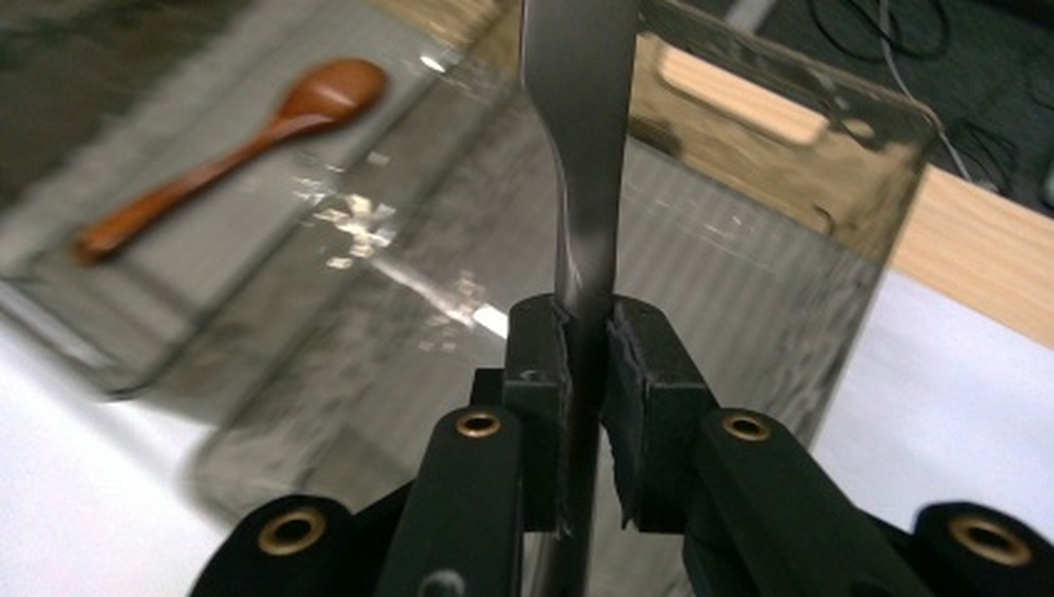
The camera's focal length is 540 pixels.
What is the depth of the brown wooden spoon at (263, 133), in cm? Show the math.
Physical size ≈ 17.7 cm
Edges: (77, 238), (379, 68)
Apparent size = √((379 − 77)² + (238 − 68)²) = 347 px
Depth = focal length × physical size ÷ apparent size = 540 × 17.7 ÷ 347 = 27.5 cm
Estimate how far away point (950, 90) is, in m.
1.237
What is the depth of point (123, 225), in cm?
26.5
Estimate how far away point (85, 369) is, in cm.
24.5
